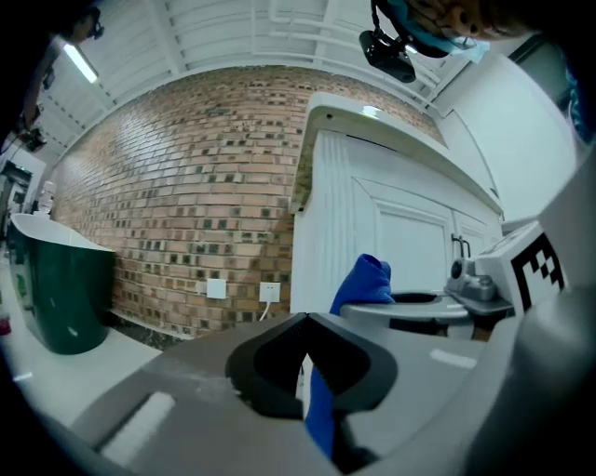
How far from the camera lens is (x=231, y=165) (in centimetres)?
64.8

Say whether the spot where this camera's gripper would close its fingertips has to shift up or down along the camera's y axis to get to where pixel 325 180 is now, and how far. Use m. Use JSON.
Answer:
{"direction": "up", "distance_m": 0.140}

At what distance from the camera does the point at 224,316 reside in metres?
0.55

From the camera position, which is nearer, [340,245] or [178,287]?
[340,245]

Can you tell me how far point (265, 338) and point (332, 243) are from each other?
0.443 ft

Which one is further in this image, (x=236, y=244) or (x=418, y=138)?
(x=236, y=244)

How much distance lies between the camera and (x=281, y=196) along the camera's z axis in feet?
2.18

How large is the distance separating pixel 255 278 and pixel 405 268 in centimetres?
56.4

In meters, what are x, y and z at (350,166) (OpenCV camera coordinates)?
(0.075, -0.117, 0.199)

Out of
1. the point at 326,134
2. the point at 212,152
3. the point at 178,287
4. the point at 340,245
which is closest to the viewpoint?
the point at 340,245

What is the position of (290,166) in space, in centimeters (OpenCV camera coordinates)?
(-6.8, -39.8, 69.3)

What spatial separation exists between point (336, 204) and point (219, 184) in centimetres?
69.0

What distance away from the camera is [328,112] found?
6.68 inches

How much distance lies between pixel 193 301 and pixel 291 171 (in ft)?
2.67

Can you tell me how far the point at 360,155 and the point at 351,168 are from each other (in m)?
0.04

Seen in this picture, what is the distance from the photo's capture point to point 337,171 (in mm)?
194

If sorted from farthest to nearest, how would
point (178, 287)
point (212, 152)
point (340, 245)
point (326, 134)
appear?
point (212, 152)
point (178, 287)
point (326, 134)
point (340, 245)

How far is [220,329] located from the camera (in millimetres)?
534

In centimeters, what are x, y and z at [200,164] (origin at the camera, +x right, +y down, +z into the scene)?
(-57.2, -43.4, 62.5)

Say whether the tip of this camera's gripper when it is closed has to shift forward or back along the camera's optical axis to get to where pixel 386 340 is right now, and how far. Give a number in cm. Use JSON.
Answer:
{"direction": "back", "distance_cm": 5.3}

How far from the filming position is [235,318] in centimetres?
55.6

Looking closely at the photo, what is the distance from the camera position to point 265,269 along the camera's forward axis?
2.002 ft

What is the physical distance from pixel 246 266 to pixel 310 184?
0.45 meters

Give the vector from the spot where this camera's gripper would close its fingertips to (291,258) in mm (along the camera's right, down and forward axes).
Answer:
(-58, 27, 524)

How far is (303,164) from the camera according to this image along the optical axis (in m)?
0.30

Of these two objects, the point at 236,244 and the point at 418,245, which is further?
the point at 236,244

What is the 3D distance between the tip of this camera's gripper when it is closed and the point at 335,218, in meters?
0.12
